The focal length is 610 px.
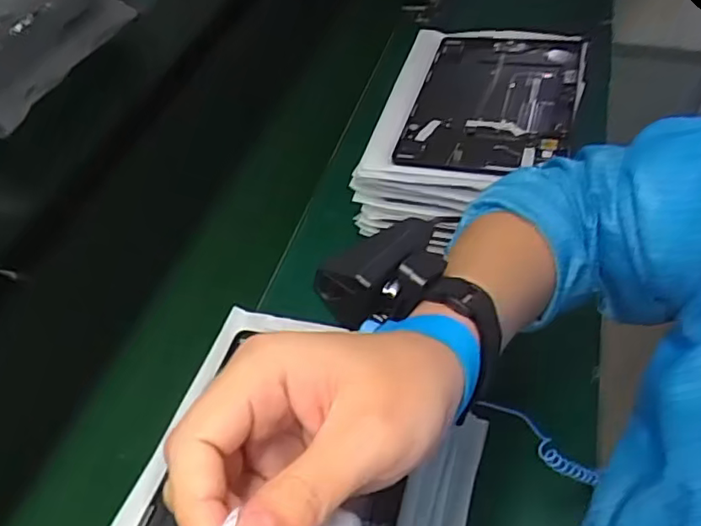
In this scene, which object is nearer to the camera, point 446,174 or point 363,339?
point 363,339

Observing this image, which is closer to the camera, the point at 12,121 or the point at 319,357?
the point at 319,357

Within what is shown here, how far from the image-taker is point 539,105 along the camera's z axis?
66.3 centimetres

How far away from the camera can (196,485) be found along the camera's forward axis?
0.601 feet

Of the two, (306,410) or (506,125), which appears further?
(506,125)

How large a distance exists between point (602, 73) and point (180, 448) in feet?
3.321

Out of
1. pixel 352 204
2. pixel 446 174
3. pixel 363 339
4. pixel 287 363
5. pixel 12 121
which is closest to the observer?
pixel 287 363

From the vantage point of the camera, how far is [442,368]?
24.0 cm

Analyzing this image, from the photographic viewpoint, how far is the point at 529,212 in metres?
0.372

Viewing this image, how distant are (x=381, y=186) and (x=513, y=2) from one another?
2.230ft

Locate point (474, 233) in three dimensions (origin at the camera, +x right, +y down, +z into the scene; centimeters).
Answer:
(7.7, -1.8, 37.7)

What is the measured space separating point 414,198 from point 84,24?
82.0cm

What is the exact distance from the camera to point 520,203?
0.377 metres

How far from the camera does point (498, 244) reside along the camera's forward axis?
1.172ft

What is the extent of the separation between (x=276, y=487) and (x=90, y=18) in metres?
1.162

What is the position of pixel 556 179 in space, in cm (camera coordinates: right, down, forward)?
(13.8, -5.6, 40.7)

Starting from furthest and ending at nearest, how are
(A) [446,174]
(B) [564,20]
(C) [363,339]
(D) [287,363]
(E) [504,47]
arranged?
(B) [564,20]
(E) [504,47]
(A) [446,174]
(C) [363,339]
(D) [287,363]

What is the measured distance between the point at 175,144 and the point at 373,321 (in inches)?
59.31

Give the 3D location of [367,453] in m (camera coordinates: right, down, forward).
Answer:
(0.006, 0.062, 0.197)

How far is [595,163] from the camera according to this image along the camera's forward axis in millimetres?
397

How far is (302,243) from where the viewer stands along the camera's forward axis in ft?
2.331

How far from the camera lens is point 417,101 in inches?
27.04

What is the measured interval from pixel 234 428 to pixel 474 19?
1.095 metres
